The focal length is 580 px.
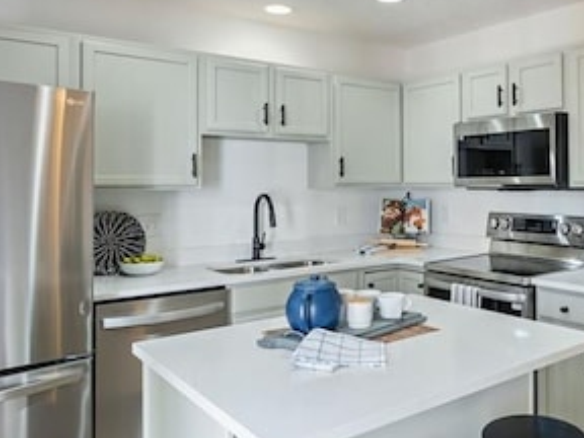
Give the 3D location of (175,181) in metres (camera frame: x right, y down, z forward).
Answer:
(-0.61, -0.22, 3.41)

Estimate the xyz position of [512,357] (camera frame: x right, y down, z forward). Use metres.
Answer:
(0.61, 0.39, 1.56)

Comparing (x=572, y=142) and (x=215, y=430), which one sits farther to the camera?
(x=572, y=142)

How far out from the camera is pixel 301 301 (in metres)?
1.86

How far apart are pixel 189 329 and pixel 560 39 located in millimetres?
2697

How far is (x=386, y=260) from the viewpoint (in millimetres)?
3746

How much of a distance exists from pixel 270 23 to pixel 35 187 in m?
2.04

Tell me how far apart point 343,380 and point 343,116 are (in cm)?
270

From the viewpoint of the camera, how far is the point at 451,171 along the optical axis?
378 cm

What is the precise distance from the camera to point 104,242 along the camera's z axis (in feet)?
11.2

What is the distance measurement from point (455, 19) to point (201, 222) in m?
2.09

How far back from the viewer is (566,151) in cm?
303

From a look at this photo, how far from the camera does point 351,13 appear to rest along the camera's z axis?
3608mm

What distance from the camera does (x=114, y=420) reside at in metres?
3.02

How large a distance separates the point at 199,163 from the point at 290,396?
223 centimetres

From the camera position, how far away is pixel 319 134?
3867mm

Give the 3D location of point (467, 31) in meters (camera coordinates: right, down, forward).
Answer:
(1.26, -1.35, 3.93)

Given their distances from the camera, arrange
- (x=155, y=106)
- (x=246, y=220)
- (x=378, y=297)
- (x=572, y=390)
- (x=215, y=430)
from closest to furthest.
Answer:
(x=215, y=430), (x=378, y=297), (x=572, y=390), (x=155, y=106), (x=246, y=220)

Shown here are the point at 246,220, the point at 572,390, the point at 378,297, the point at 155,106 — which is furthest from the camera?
the point at 246,220

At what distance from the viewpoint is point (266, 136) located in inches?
146

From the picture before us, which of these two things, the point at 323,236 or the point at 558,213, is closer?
the point at 558,213

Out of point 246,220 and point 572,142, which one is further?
point 246,220

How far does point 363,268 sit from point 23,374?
1853 millimetres
